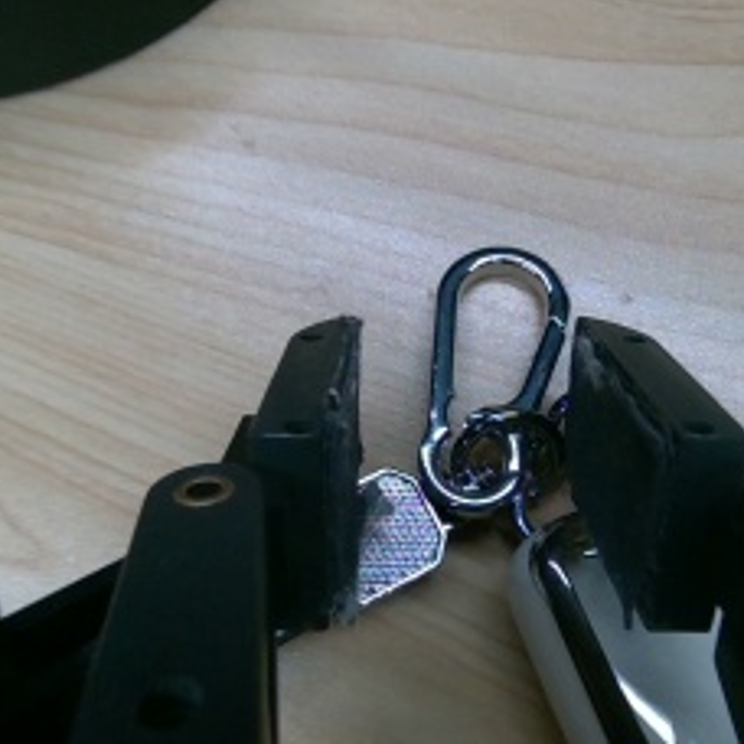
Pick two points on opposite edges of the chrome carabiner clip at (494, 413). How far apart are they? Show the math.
True size: about 4.5 cm
Endpoints: (482, 515), (514, 250)
Size in pixels = sqrt((514 - 482)^2 + (515 - 250)^2) = 267 px
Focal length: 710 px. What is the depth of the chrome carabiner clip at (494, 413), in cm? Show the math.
Depth = focal length * true size / size in pixels = 710 * 4.5 / 267 = 12.0 cm
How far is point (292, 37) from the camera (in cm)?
14.1
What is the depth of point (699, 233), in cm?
12.6
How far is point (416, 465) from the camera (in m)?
0.114
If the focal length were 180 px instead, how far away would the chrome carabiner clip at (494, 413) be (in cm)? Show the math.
Depth = focal length * true size / size in pixels = 180 * 4.5 / 267 = 3.0 cm
